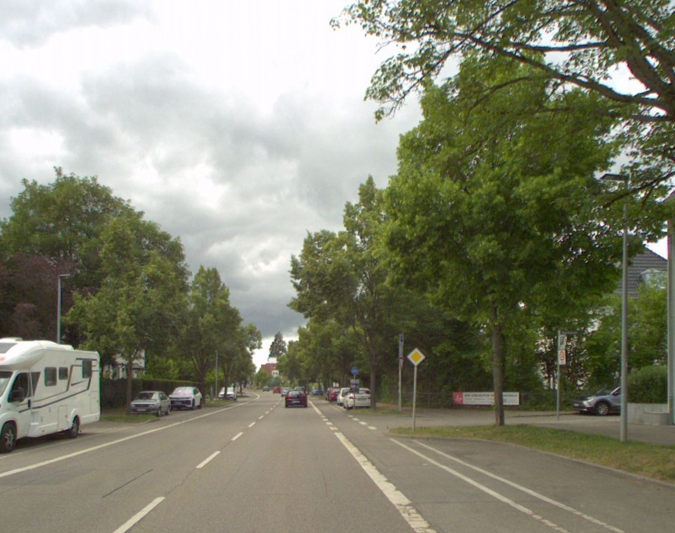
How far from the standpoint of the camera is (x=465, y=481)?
8897mm

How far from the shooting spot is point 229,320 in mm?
46950

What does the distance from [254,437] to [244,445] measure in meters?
2.41

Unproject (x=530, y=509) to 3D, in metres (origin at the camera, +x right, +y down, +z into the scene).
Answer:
(2.34, 2.90, 6.87)

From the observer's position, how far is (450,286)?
886 inches

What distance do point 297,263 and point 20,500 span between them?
27031mm

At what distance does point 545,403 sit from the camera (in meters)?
32.4

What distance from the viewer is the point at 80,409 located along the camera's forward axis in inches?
690

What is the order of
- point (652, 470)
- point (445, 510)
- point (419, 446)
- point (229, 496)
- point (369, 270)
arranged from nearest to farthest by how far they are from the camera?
point (445, 510) → point (229, 496) → point (652, 470) → point (419, 446) → point (369, 270)

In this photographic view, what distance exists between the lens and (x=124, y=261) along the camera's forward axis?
2802 cm

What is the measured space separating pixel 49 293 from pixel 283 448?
71.1 ft

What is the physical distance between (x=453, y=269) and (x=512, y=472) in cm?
962

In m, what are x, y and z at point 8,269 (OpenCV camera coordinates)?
(-16.74, 0.09, 28.77)

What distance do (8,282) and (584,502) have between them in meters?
29.5

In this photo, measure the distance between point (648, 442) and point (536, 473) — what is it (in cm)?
545

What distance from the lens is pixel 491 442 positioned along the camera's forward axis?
15160mm

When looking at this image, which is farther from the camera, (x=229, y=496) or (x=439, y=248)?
(x=439, y=248)

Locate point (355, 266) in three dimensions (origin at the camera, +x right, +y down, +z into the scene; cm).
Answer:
(81, 13, 3170)

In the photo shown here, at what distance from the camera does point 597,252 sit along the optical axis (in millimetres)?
16832

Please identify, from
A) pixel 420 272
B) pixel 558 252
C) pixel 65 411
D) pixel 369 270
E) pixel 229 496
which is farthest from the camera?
pixel 369 270

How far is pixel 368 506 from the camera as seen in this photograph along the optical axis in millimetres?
7127

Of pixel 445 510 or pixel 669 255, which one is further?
pixel 669 255

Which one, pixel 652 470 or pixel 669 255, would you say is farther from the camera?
pixel 669 255
